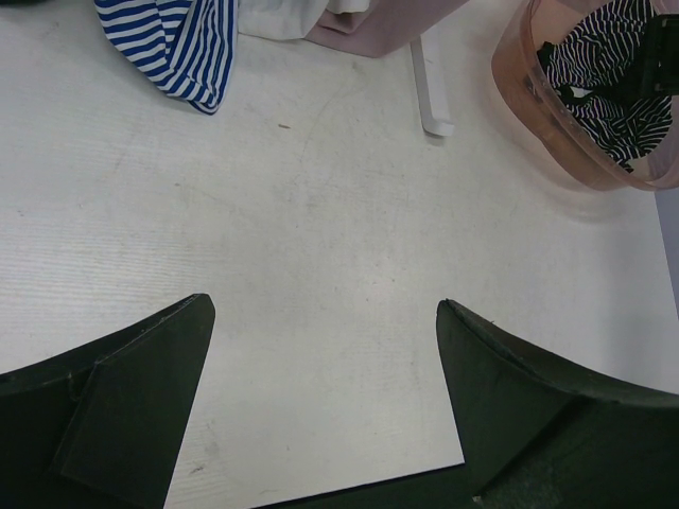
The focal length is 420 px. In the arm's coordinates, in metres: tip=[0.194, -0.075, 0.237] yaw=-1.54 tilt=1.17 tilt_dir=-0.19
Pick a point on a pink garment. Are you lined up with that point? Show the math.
Pink garment: pixel (373, 32)
Spot straight below the gripper: (204, 334)
Error right in the image ≈ 0.146 m
Error up in the image ≈ 0.331 m
Image right, in the arm's axes = (cos(yaw), sin(yaw)) = (cos(-1.54), sin(-1.54)) = (0.031, -1.000)
Image up, in the arm's axes = (-sin(yaw), cos(yaw)) = (1.000, 0.031)
Move = error right · image right + error up · image up = 0.146 · (0.031, -1.000) + 0.331 · (1.000, 0.031) = (0.336, -0.136) m
Goal = tip + move = (0.194, -0.075) + (0.336, -0.136) = (0.530, -0.211) m
Distance to move = √(0.336² + (-0.136)²) = 0.362 m
Lined up (within 0.02 m)? 0.362 ≥ 0.02, so no
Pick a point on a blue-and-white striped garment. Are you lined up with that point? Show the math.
Blue-and-white striped garment: pixel (180, 41)
Spot straight below the gripper: (204, 334)
Error right in the image ≈ -0.047 m
Error up in the image ≈ 0.238 m
Image right, in the arm's axes = (cos(yaw), sin(yaw)) = (cos(-1.54), sin(-1.54)) = (0.031, -1.000)
Image up, in the arm's axes = (-sin(yaw), cos(yaw)) = (1.000, 0.031)
Move = error right · image right + error up · image up = -0.047 · (0.031, -1.000) + 0.238 · (1.000, 0.031) = (0.237, 0.054) m
Goal = tip + move = (0.194, -0.075) + (0.237, 0.054) = (0.431, -0.021) m
Distance to move = √(0.237² + 0.054²) = 0.243 m
Lined up (within 0.02 m)? 0.243 ≥ 0.02, so no
